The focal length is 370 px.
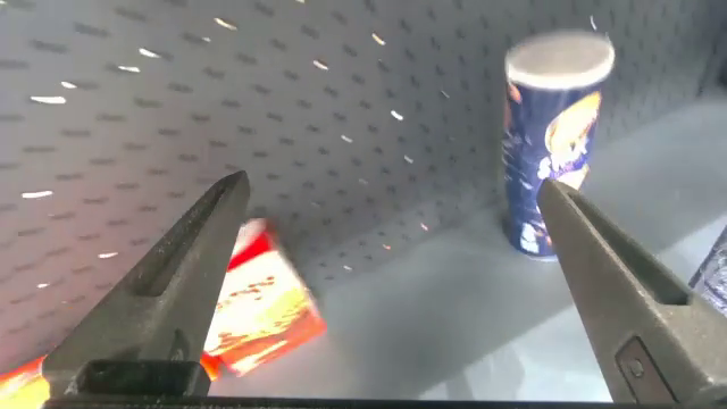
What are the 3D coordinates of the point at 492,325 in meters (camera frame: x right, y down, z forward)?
(0.122, 0.112, 0.353)

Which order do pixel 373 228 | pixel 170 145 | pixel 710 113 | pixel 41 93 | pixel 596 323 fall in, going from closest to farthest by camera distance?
pixel 596 323 < pixel 41 93 < pixel 170 145 < pixel 373 228 < pixel 710 113

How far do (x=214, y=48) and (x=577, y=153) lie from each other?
29.0cm

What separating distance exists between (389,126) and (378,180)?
0.184ft

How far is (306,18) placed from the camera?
261mm

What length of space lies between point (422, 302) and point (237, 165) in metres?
0.226

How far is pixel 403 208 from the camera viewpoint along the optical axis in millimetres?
406

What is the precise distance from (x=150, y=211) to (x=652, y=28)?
54.1cm

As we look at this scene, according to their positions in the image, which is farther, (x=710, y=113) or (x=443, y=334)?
(x=710, y=113)

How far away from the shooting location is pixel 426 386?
326 mm

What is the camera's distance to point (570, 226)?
106 millimetres

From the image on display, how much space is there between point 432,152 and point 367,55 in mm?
126

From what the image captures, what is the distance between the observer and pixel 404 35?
0.979ft

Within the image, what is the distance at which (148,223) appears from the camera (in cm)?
30.0

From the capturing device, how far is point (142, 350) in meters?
0.067

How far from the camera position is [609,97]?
0.442 m

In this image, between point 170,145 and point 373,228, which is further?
point 373,228

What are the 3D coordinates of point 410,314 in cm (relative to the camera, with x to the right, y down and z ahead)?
(4.8, 10.9, 38.1)

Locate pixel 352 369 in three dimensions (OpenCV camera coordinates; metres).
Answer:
(-0.011, 0.154, 0.353)

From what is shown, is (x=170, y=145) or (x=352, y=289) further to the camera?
(x=352, y=289)

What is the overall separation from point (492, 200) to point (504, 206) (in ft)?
0.053

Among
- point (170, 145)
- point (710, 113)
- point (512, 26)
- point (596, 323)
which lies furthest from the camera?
point (710, 113)

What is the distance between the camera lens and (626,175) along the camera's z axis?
44.3 cm
